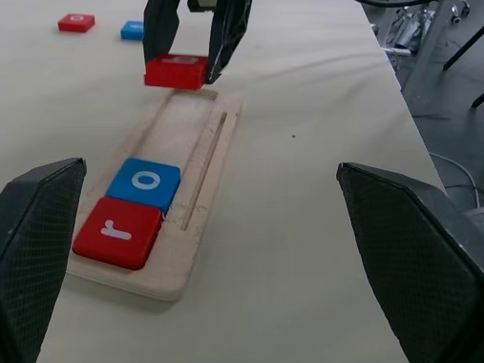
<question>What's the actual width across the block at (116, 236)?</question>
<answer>3.5 centimetres</answer>
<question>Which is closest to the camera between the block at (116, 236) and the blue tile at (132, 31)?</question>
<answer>the block</answer>
